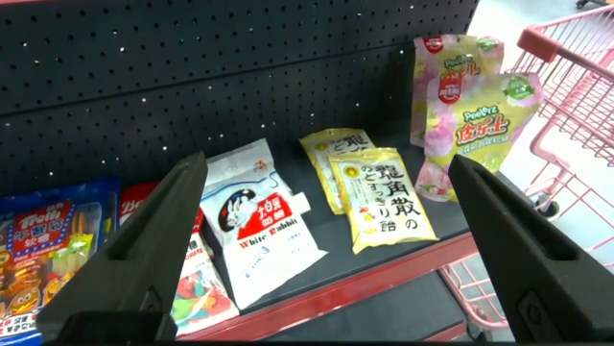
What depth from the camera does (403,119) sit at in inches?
26.27

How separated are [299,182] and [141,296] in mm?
471

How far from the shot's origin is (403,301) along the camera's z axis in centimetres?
78.4

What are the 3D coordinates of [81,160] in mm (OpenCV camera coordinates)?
(-352, -25, 489)

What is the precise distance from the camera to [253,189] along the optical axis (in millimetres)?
470

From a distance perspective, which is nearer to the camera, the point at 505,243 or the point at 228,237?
the point at 505,243

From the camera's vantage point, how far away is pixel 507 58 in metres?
0.55

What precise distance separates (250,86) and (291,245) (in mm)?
261

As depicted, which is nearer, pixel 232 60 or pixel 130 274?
pixel 130 274

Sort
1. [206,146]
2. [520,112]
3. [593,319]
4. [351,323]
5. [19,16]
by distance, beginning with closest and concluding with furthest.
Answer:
[593,319], [19,16], [520,112], [206,146], [351,323]

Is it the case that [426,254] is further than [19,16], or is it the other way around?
[426,254]

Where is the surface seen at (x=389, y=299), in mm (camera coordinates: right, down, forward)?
(205, 306, 789)

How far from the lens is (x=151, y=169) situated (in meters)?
0.54

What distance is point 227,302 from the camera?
40.0 centimetres

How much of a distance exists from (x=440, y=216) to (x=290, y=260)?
0.25m

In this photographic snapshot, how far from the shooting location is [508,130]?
461 mm

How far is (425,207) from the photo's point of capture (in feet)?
1.70

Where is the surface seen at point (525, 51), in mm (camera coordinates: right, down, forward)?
(359, -206, 517)

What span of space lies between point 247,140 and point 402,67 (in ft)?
1.05

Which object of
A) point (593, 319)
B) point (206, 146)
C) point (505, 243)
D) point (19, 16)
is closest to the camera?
point (593, 319)

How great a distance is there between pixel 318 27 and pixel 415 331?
2.249 ft

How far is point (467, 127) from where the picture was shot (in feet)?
1.47

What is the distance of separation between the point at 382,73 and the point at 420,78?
0.233 feet
